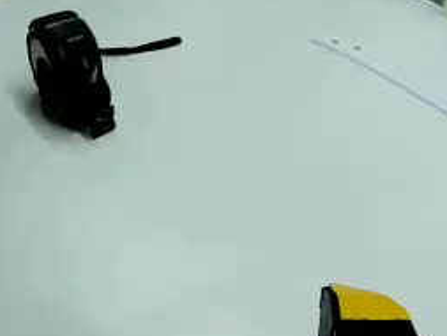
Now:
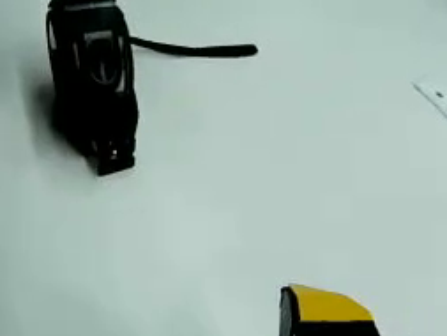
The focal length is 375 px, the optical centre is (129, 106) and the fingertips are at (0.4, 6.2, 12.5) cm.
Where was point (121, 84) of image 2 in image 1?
[94, 74]
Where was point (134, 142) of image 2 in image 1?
[112, 109]
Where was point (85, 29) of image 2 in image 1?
[65, 36]
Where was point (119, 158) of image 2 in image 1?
[105, 122]
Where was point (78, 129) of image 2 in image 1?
[67, 113]
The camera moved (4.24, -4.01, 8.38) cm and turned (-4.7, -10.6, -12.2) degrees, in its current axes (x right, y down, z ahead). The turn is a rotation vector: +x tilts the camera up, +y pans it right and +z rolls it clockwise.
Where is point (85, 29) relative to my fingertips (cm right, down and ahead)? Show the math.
In image 1: (65, 36)
Lens distortion: small
With the camera's turn undone = (65, 36) rotated by (4.7, 10.6, 12.2) degrees = (154, 0)
Disparity in x = 154 - 85 = 69 px
Pixels from centre = 154 - 129 = 25 px
Depth = (focal length × move right - pixels from centre × move ahead) / disparity = (375 × 4.24 - 25 × 8.38) / 69 = (1590 - 209.5) / 69 = 1380.5 / 69 = 20.0 cm
Right of the camera = (x - centre x) × depth / focal length = (85 - 129) × 20.0 / 375 = -2.3 cm
Down from the camera = (y - centre y) × depth / focal length = (29 - 106) × 20.0 / 375 = -4.1 cm
From the fingertips = (right, down, depth) - fingertips = (-2.3, -4.1, 20.0) - (0.4, 6.2, 12.5) = (-2.7, -10.3, 7.5) cm
Between the fingers? no
